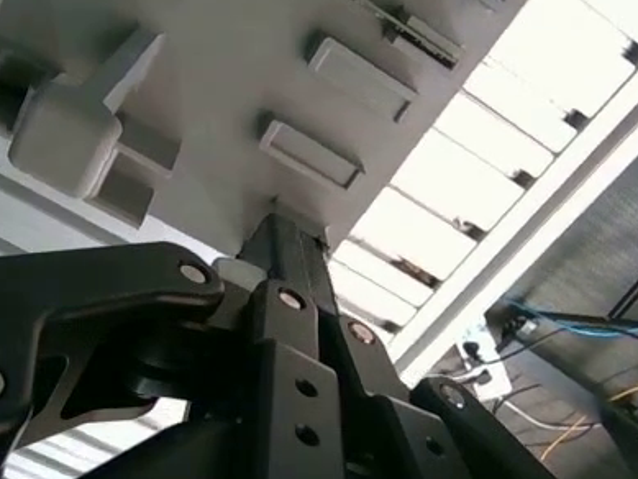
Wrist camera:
viewer distance to the spot at pixel (606, 256) = 54.2 in
larger camera distance the spot at pixel (159, 237) or the spot at pixel (456, 50) = the spot at pixel (159, 237)
nearer item, the spot at pixel (619, 107) vs the spot at pixel (266, 260) = the spot at pixel (266, 260)
shallower of the spot at pixel (578, 448) and the spot at pixel (310, 66) = the spot at pixel (310, 66)
Euclidean the spot at pixel (456, 50)–the spot at pixel (578, 448) = 59.1 in
